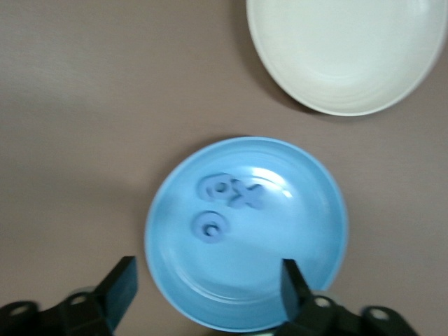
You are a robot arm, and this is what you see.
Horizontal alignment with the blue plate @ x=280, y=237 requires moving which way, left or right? right
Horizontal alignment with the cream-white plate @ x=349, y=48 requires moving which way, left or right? right
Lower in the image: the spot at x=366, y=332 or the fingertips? the spot at x=366, y=332
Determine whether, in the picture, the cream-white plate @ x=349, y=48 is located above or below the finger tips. above
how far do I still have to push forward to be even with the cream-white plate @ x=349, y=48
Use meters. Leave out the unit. 0.125
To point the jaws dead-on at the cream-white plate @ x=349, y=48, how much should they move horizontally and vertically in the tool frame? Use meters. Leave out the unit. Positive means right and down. (0.135, -0.176)
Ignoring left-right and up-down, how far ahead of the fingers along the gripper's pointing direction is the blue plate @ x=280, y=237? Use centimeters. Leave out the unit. 12.3
